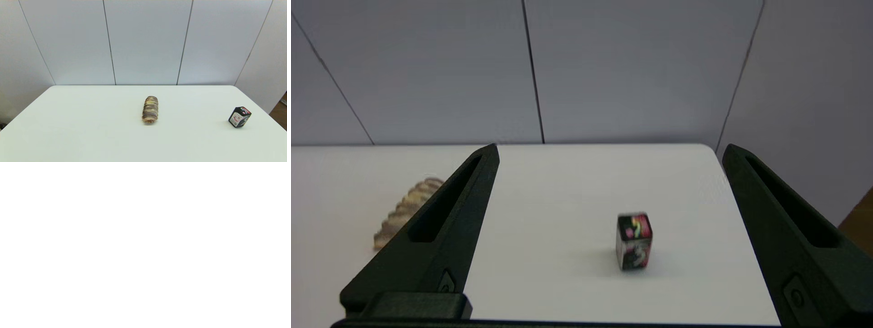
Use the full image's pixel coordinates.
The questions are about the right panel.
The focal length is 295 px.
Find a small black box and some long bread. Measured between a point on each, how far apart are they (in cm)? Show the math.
Small black box: pixel (634, 240), depth: about 37.1 cm
Long bread: pixel (404, 210), depth: about 46.5 cm
Offset across the image: about 35.0 cm
Depth offset = 46.5 - 37.1 = 9.4 cm
Straight-line distance = sqrt(offset across the image^2 + depth offset^2) = sqrt(35.0^2 + 9.4^2) = 36.2 cm
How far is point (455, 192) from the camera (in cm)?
9.9
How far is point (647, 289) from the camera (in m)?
0.403
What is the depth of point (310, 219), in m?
0.515
